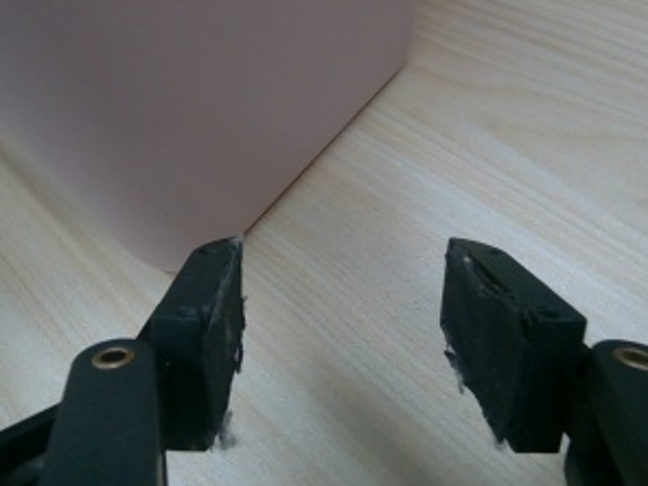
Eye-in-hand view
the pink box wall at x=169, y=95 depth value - 11 cm
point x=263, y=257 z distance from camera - 16 cm
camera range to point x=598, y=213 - 16 cm
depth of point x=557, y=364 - 7 cm
